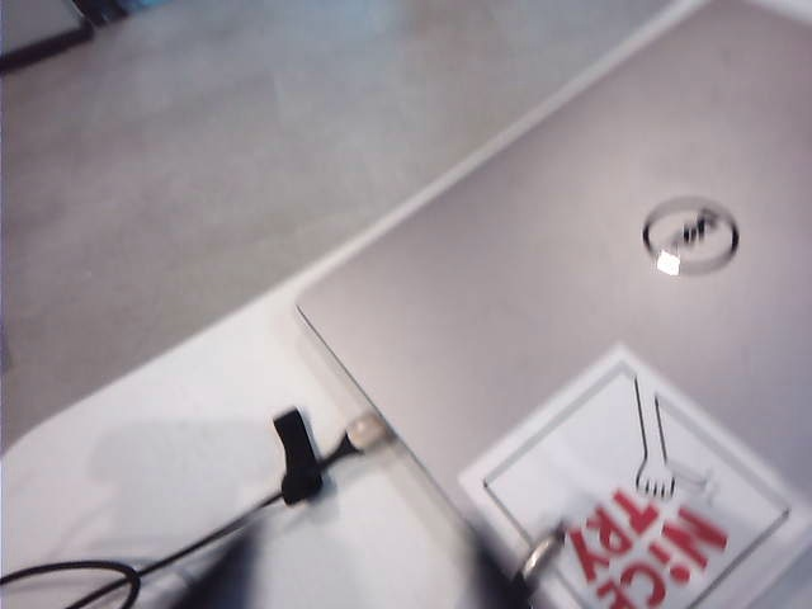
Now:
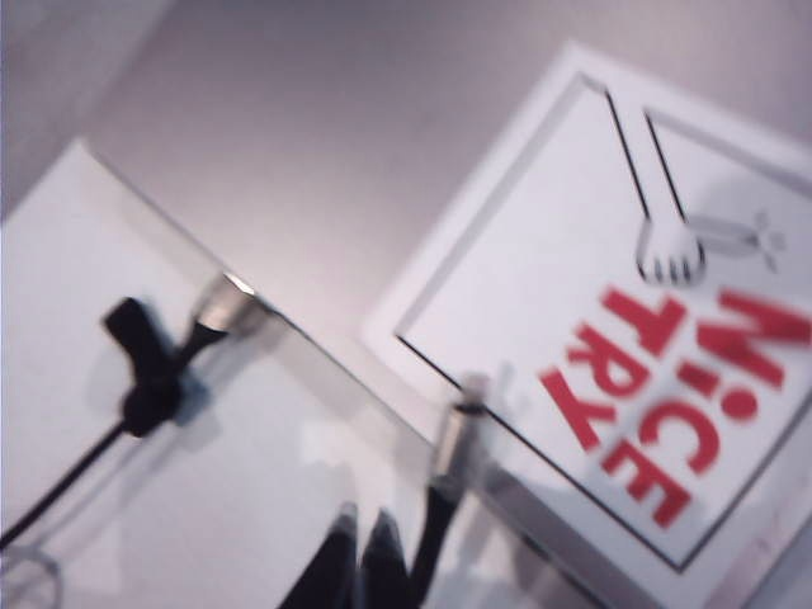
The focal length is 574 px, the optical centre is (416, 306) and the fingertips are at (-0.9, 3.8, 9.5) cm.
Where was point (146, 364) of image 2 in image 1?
[298, 458]
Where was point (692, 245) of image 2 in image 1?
[668, 478]
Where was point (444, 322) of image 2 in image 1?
[515, 484]
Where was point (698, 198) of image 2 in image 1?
[676, 452]
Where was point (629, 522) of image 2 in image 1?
out of view
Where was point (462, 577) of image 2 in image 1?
out of view
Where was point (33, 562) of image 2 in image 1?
[178, 575]
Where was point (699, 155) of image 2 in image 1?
[680, 429]
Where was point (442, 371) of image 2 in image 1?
[508, 512]
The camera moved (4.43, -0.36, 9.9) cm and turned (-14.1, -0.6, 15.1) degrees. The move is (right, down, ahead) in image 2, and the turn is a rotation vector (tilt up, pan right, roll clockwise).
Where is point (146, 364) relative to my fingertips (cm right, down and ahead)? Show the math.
In image 1: (298, 458)
Lens distortion: small
With the camera's turn undone = (298, 458) rotated by (14.1, 0.6, -15.1) degrees = (332, 338)
Shift in x = 332 - 146 = 186 px
Pixels from centre = 332 - 416 = -84 px
Depth = (focal length · move right - pixels from centre · move ahead) / shift = (574 · 4.43 - (-84) · 9.9) / 186 = (2542.82 - (-831.6)) / 186 = 3374.42 / 186 = 18.1 cm
Right of the camera = (x - centre x) · depth / focal length = (146 - 416) · 18.1 / 574 = -8.5 cm
Down from the camera = (y - centre y) · depth / focal length = (364 - 306) · 18.1 / 574 = 1.8 cm
From the fingertips = (right, down, depth) - fingertips = (-8.5, 1.8, 18.1) - (-0.9, 3.8, 9.5) = (-7.6, -2.0, 8.6) cm
Would the fingertips close on that exact spot? no
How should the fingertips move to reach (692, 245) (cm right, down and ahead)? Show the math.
In image 1: (668, 478)
Lens distortion: small, but the point shifts too little to triangulate reliably
Depth ≈ 12.3 cm
Right of the camera = (x - centre x) · depth / focal length = (692 - 416) · 12.3 / 574 = 5.9 cm
Down from the camera = (y - centre y) · depth / focal length = (245 - 306) · 12.3 / 574 = -1.3 cm
From the fingertips = (right, down, depth) - fingertips = (5.9, -1.3, 12.3) - (-0.9, 3.8, 9.5) = (6.8, -5.1, 2.8) cm
Would the fingertips close on that exact spot? no
